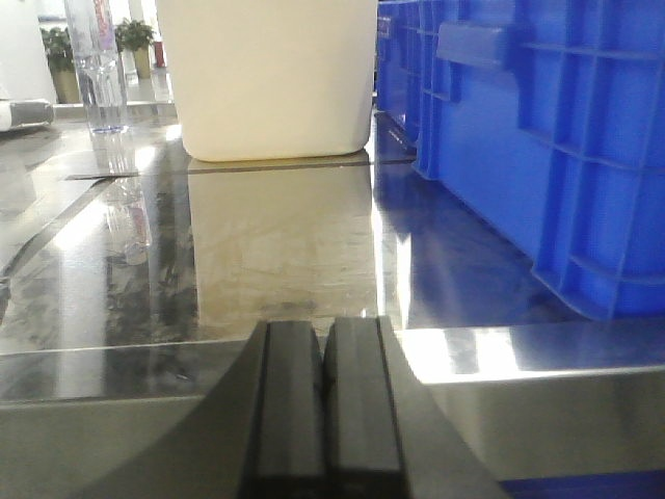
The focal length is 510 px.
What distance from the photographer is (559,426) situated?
0.711 feet

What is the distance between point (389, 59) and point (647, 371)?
55.3cm

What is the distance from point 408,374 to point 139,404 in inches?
5.97

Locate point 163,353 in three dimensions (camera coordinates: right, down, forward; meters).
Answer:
(-0.072, 0.058, 0.234)

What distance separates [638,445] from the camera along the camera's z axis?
21.9 centimetres

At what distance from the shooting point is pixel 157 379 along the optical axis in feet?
0.708

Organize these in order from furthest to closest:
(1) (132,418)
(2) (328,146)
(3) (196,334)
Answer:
1. (2) (328,146)
2. (3) (196,334)
3. (1) (132,418)

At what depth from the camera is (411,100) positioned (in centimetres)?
60.2

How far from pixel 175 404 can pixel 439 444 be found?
0.518 ft

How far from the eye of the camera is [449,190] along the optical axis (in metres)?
0.467

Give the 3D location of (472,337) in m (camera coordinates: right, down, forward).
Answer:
(0.070, 0.052, 0.239)

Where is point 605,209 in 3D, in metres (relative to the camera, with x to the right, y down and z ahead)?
(0.140, -0.008, 0.256)

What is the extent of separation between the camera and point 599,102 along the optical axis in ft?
0.804

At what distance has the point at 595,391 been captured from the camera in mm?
214

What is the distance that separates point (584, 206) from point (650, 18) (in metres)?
0.091

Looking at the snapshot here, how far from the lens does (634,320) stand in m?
0.252

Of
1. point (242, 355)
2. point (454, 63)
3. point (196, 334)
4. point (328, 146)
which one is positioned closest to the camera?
point (242, 355)

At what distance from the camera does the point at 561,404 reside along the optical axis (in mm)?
215

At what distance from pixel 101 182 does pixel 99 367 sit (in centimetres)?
35.2

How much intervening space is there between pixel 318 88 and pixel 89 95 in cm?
37.2

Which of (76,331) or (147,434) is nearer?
(147,434)

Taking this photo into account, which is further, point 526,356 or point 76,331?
point 76,331

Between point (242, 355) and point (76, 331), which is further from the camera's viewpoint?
point (76, 331)
